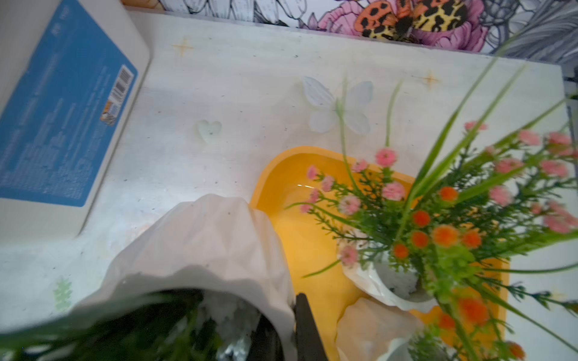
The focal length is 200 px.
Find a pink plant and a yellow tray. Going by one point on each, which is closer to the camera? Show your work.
Pink plant: pixel (500, 194), depth ≈ 11.7 cm
Yellow tray: pixel (284, 184), depth ≈ 26.2 cm
Comparison: 11.7 < 26.2
Answer: pink plant
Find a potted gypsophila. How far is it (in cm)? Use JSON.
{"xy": [452, 213], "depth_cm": 12.4}
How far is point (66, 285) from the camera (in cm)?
25.0
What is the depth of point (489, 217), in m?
0.125
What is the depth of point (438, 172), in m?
0.123
